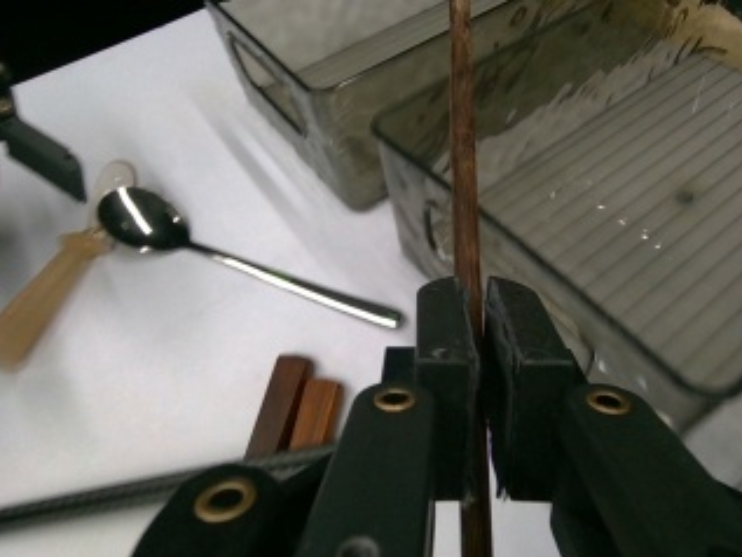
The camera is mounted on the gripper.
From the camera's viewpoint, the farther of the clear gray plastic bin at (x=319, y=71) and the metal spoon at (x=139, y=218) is the clear gray plastic bin.
